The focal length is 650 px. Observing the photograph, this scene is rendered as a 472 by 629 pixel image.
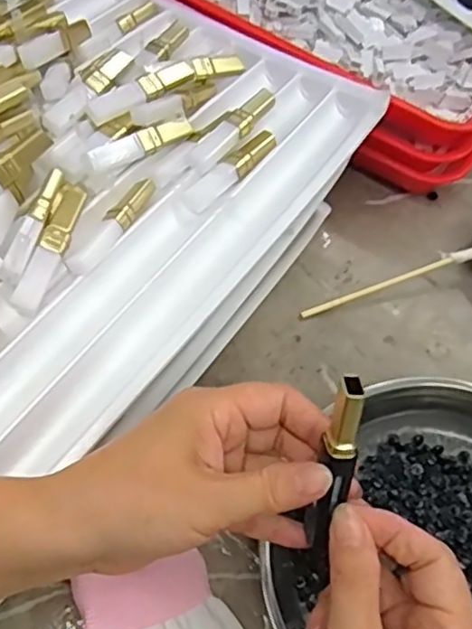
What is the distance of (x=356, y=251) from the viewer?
475 mm

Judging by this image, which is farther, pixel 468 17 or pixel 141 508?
pixel 468 17

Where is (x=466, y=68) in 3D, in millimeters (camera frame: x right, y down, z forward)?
(165, -176, 479)

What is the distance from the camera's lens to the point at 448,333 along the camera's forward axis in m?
0.447

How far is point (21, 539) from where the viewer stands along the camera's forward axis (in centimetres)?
24.3

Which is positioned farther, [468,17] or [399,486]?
[468,17]

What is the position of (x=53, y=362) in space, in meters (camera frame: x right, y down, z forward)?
(-0.095, 0.025, 0.331)

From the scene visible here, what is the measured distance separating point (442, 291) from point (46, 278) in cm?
27.7

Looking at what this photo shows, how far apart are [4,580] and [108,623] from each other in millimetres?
87

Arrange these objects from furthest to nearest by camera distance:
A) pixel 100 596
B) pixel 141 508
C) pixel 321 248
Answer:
1. pixel 321 248
2. pixel 100 596
3. pixel 141 508

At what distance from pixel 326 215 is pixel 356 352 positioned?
10.8 cm

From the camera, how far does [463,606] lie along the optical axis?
254 mm

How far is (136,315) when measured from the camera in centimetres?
34.8

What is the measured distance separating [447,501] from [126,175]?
27.2 centimetres

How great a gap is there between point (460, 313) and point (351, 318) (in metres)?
0.077

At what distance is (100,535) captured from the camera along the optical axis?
248 mm

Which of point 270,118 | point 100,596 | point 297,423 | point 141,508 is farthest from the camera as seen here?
point 270,118

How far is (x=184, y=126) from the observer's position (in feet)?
1.320

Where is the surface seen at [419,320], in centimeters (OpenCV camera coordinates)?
(12.6, 0.4, 45.2)

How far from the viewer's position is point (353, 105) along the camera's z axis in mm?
430

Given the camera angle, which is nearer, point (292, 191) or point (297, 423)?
point (297, 423)

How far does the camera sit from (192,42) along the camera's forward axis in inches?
17.98

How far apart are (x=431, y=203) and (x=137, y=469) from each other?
13.49 inches
